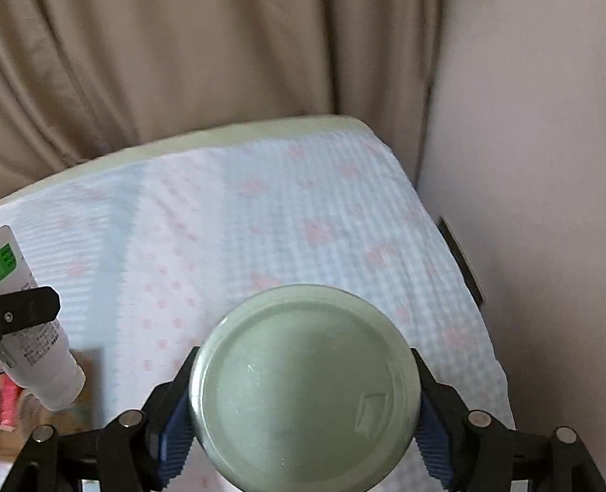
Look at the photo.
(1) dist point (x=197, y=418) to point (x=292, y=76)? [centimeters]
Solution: Around 76.2 cm.
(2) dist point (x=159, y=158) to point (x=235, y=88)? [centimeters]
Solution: Around 23.5 cm.
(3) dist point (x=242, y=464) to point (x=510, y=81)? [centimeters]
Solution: Around 59.6 cm.
